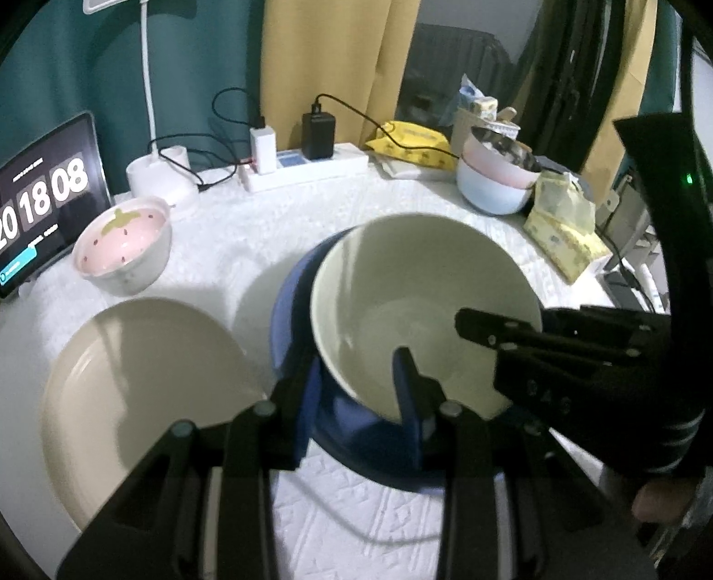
From the camera, how far is the point at [141, 317] in cm? No need to be exact. Number only. Answer: 17
Let me know the depth of the cream bowl at [422, 307]. (in cm) No need to be exact. Number only. Answer: 19
How distant is the cream bowl at [422, 307] from the point at [347, 306] in cm? No need to be exact. Number only. Answer: 5
Report the point-to-point distance between the point at [312, 140] and the point at [348, 314]. (in cm) No need to be exact. Number only. Answer: 29
Estimate how far from the lens the point at [251, 502] is. (in cm) No need to be exact. Number only. Answer: 4
How far away does the point at [412, 94] sit from the point where this was shot in cm? No need to be exact. Number only. Answer: 62
Say the depth of the point at [347, 306]. (in cm) No need to be exact. Number only. Answer: 17
How far off is the point at [435, 150] from whoever took this picture in cm? No need to be exact. Number only. Answer: 39
